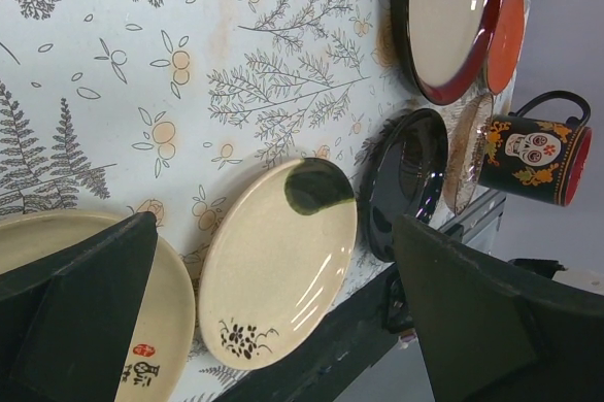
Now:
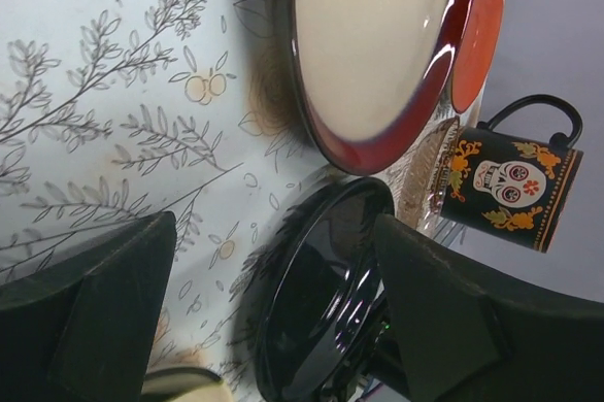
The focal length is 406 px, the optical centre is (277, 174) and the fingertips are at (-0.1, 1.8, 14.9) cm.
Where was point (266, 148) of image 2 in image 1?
[380, 73]
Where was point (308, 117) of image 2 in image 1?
[410, 56]
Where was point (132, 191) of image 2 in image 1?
[329, 70]
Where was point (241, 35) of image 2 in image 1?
[377, 5]
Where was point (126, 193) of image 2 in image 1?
[327, 70]
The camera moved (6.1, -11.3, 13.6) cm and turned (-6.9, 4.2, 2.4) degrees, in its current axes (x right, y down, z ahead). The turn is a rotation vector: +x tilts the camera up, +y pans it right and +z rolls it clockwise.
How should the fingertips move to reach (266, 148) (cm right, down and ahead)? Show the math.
In image 1: (380, 73)
Lens distortion: small
With the camera's turn undone = (380, 73) rotated by (6.9, -4.2, -2.4) degrees = (347, 17)
Shift in y = 17 - 148 = -131 px
Pixels from centre = 17 - 174 = -157 px
Depth = (focal length · move down - pixels from centre · move ahead) / shift = (406 · (-11.3) - (-157) · 13.6) / (-131) = (-4587.8 - (-2135.2)) / (-131) = -2452.6 / (-131) = 18.7 cm
Right of the camera = (x - centre x) · depth / focal length = (266 - 277) · 18.7 / 406 = -0.5 cm
Down from the camera = (y - centre y) · depth / focal length = (148 - 174) · 18.7 / 406 = -1.2 cm
From the fingertips = (right, down, depth) - fingertips = (-0.5, -1.2, 18.7) - (-0.1, 1.8, 14.9) = (-0.4, -3.0, 3.8) cm
Between the fingers? no
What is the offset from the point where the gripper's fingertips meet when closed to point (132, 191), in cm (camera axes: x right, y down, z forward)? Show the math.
In image 1: (329, 70)
Lens distortion: small
With the camera's turn undone = (329, 70) rotated by (6.9, -4.2, -2.4) degrees = (295, 15)
Shift in y = 15 - 191 = -176 px
Pixels from centre = 15 - 174 = -159 px
Depth = (focal length · move down - pixels from centre · move ahead) / shift = (406 · (-11.3) - (-159) · 13.6) / (-176) = (-4587.8 - (-2162.4)) / (-176) = -2425.4 / (-176) = 13.8 cm
Right of the camera = (x - centre x) · depth / focal length = (132 - 277) · 13.8 / 406 = -4.9 cm
Down from the camera = (y - centre y) · depth / focal length = (191 - 174) · 13.8 / 406 = 0.6 cm
From the fingertips = (right, down, depth) - fingertips = (-4.9, 0.6, 13.8) - (-0.1, 1.8, 14.9) = (-4.8, -1.2, -1.1) cm
Between the fingers? maybe
